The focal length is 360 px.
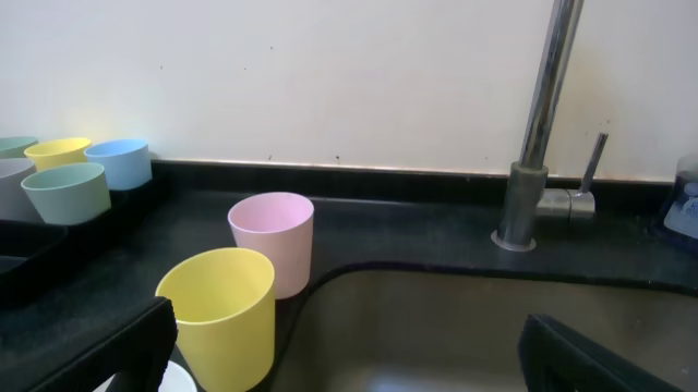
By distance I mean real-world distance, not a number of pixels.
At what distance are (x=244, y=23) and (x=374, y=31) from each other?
162mm

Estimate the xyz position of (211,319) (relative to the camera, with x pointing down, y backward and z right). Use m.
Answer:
(0.091, -0.270, -0.103)

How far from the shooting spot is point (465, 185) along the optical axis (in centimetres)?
47.6

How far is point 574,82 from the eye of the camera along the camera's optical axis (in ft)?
1.397

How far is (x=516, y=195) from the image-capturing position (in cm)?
38.0

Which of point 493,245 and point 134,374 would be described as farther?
point 493,245

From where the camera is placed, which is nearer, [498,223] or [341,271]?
[341,271]

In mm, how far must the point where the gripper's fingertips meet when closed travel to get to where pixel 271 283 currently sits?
145

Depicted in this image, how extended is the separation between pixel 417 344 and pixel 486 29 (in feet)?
1.215

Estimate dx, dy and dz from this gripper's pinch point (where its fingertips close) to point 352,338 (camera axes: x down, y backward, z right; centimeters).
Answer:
(12.0, -28.8, 0.6)

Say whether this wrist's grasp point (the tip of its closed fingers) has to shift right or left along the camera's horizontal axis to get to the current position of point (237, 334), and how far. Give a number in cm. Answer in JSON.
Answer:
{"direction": "left", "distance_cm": 6.8}

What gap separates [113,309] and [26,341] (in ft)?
0.210

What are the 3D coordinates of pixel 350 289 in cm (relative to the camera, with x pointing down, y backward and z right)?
(9.2, -36.8, 0.4)

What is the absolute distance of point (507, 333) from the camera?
389mm

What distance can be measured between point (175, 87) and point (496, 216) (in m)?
0.469

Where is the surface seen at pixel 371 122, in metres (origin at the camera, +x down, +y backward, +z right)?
(-0.102, -0.475, 0.032)

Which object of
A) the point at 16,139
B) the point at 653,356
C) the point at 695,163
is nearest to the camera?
the point at 653,356

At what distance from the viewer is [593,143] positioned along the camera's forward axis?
1.486ft

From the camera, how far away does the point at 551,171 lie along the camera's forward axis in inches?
18.72

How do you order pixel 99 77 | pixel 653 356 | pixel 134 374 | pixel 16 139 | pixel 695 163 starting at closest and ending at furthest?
pixel 134 374
pixel 653 356
pixel 695 163
pixel 99 77
pixel 16 139

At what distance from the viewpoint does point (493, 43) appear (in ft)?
1.354

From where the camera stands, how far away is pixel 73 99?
0.524 metres

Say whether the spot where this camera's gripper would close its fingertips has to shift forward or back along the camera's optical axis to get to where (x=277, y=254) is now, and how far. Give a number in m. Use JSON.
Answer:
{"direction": "forward", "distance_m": 0.208}

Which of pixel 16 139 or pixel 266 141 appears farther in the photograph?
pixel 16 139

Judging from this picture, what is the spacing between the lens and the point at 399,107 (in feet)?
1.513

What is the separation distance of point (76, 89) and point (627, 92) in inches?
28.93

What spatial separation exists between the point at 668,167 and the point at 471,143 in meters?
0.249
